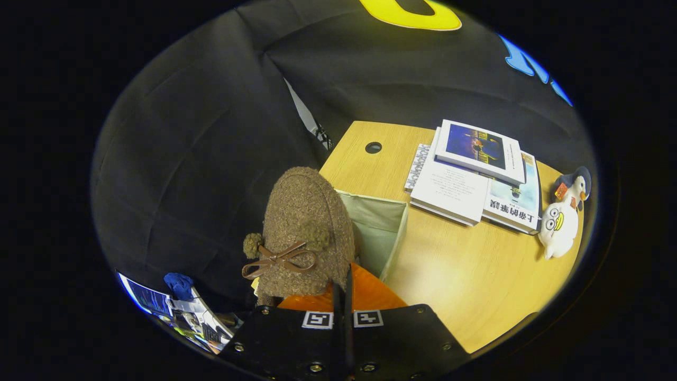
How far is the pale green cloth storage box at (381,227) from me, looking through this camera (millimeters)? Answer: About 389 mm.
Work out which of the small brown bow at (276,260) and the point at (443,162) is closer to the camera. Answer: The small brown bow at (276,260).
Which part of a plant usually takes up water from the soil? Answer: The roots
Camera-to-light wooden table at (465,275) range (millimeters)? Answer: About 282 mm.
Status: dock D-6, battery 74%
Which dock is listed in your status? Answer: Dock D-6
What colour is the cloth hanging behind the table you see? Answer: The cloth behind the table is black.
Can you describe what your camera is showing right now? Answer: A brown fuzzy shoe with a bow and pom-poms is right in front of my gripper, with a pale fabric box just behind it. Beyond that is a light wooden table holding a few books and two small plush toys, and dark fabric hangs in the background.
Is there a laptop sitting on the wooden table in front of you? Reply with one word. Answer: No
